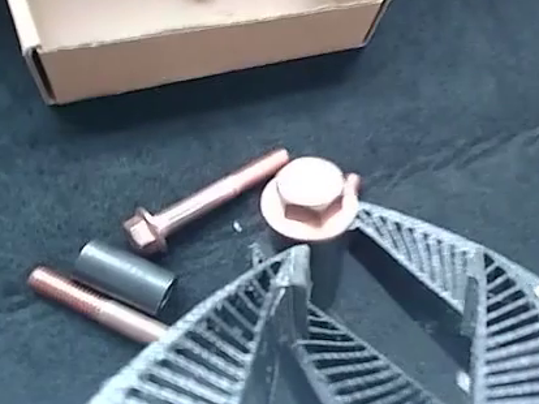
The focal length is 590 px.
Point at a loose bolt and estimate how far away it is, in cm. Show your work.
Location: (207, 201)
Endpoints: (130, 238), (289, 159)
Span in pixels = √((289 - 130)² + (238 - 159)²) = 178 px
Physical span ≈ 7.6 cm
Depth = focal length × physical span / span in pixels = 590 × 7.6 / 178 = 25.2 cm
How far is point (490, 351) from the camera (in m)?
0.097
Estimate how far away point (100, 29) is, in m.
0.253
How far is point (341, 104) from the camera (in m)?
0.286
